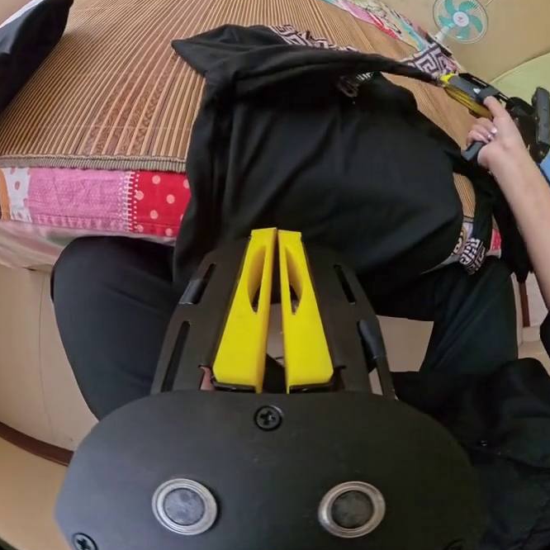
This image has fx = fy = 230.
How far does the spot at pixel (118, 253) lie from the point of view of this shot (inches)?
7.6 inches
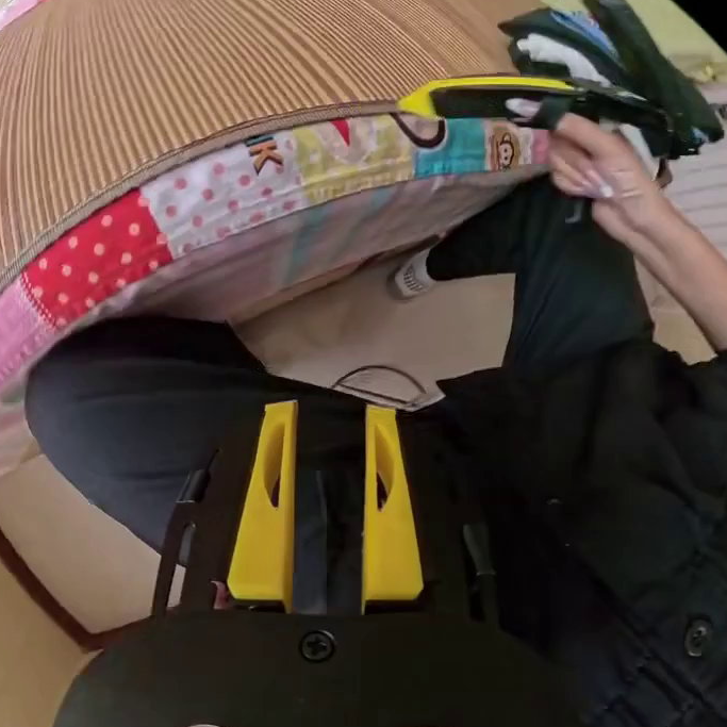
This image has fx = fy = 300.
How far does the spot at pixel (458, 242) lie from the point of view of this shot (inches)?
22.3 inches
